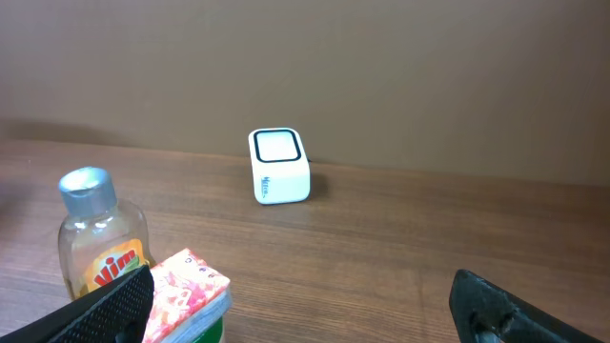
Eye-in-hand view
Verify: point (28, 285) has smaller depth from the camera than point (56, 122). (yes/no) yes
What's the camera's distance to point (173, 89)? 628 millimeters
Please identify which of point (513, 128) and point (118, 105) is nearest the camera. point (513, 128)
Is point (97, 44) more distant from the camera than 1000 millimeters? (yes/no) no
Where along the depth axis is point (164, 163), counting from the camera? 623 millimeters
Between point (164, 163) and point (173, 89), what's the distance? 153 millimeters
